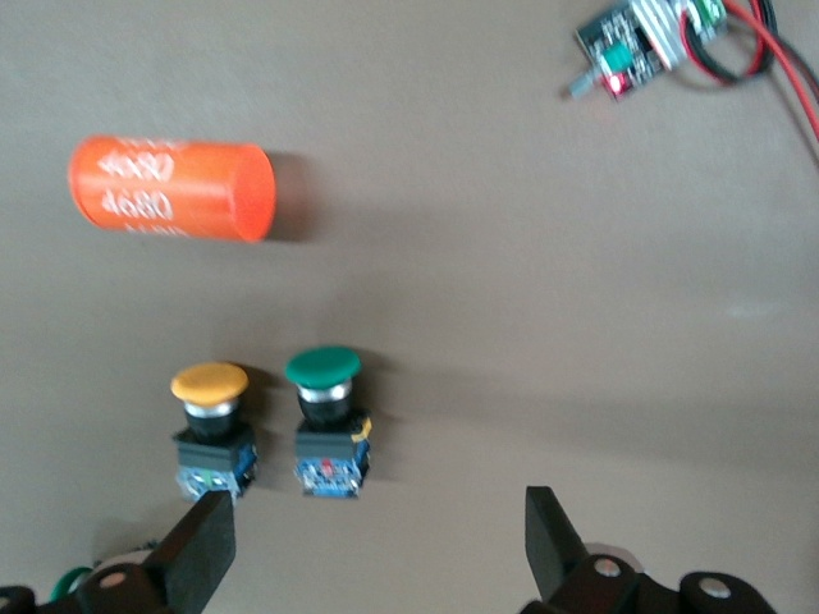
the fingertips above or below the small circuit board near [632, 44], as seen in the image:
below
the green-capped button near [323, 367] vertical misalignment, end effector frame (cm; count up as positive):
2.6
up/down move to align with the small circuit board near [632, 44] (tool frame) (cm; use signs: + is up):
17.1
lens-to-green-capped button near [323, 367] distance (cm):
25.3
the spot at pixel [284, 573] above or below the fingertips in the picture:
below
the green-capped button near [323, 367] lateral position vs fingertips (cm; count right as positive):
-3.6
